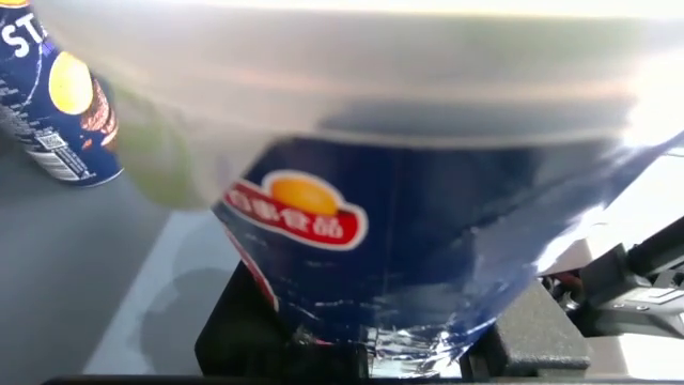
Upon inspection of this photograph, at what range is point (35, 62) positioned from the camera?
0.211 meters

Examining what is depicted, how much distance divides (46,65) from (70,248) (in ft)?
0.421

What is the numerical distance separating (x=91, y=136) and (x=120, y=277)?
10.9 cm

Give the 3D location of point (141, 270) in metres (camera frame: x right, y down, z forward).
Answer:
(-0.146, 0.053, 0.254)

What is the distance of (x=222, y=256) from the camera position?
10.49 inches

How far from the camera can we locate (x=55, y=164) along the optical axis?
0.259m

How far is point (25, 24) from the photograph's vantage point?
0.655ft

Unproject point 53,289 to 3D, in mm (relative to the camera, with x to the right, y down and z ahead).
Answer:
(-199, 64, 241)

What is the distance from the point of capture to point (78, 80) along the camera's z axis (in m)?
0.242

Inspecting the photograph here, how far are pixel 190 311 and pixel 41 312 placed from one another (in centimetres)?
9.7

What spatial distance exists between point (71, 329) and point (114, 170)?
130 mm

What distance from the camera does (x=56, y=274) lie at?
0.247 meters

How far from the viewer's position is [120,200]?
0.284 meters

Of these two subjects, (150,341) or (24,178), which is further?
(24,178)

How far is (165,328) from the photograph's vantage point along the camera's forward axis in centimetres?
23.3

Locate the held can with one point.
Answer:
(429, 235)
